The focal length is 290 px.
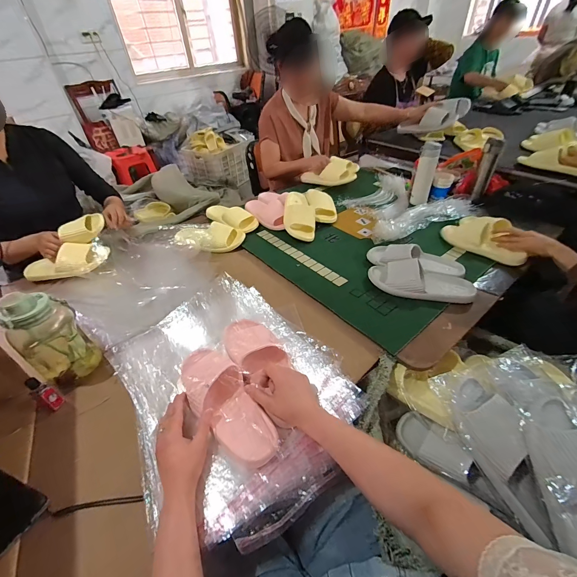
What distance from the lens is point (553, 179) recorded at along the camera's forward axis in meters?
1.00

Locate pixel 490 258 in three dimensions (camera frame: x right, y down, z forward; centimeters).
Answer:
(60.4, -8.8, 86.2)

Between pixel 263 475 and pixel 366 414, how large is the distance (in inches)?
8.50

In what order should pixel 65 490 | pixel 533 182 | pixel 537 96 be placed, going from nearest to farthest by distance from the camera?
pixel 65 490
pixel 533 182
pixel 537 96

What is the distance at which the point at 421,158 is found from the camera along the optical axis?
1047mm

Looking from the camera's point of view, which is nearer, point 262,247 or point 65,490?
point 65,490

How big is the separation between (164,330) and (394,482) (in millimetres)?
514

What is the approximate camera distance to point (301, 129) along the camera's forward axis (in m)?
1.44

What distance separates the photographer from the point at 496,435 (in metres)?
0.47

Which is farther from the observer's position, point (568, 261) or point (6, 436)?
point (568, 261)

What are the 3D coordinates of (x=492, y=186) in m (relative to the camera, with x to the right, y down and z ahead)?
(0.792, -0.397, 1.120)

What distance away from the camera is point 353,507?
0.49m

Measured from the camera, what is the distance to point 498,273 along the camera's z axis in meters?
0.80

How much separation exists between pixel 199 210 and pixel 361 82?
1.66 metres

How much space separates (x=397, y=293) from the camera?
0.75 m

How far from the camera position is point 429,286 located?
0.77 metres

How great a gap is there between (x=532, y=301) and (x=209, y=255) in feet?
3.42

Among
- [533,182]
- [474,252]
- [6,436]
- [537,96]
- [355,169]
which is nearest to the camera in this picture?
[6,436]

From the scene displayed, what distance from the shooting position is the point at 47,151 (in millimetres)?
994

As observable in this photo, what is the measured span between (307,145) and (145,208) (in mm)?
841

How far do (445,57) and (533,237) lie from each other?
5.182 feet

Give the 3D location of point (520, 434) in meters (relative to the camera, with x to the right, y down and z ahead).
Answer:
(0.369, 0.232, 0.460)
